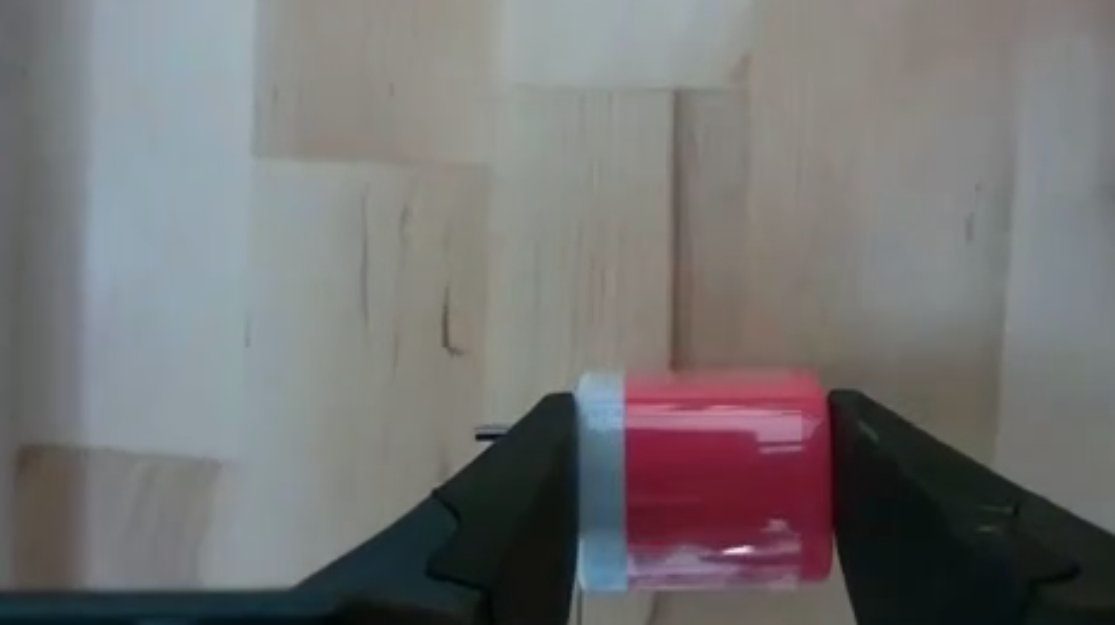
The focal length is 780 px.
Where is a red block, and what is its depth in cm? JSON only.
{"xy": [705, 479], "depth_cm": 9.5}
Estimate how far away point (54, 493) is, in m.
0.14
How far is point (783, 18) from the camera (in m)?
0.13
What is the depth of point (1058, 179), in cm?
12.6
